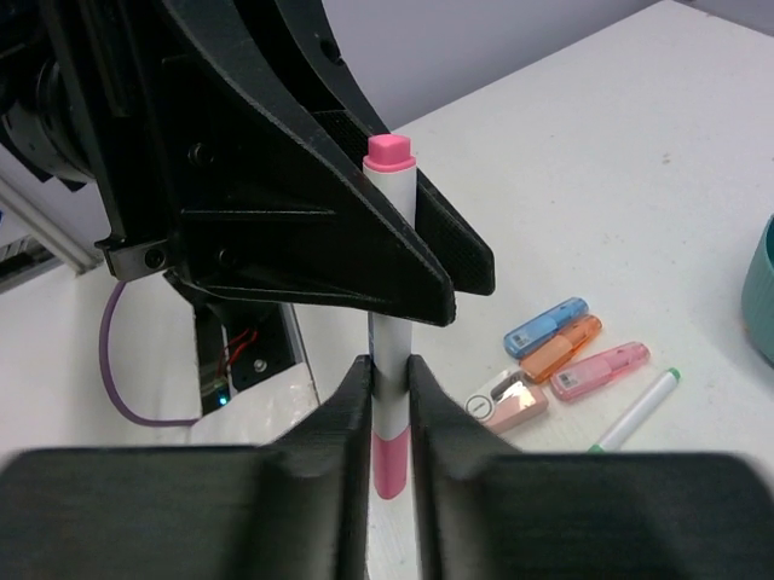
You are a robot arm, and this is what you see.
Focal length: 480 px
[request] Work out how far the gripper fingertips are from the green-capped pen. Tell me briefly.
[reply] roughly 30.5 cm
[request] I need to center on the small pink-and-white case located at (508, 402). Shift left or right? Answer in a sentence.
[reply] The answer is right.
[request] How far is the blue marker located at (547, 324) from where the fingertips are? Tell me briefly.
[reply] Something like 31.8 cm.
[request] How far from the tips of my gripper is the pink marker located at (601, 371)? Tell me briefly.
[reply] Estimated at 30.3 cm.
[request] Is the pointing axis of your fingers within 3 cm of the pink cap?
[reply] no
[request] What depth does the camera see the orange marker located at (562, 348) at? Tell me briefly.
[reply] 41.6 cm or so.
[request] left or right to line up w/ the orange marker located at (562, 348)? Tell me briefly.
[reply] Hmm, right.
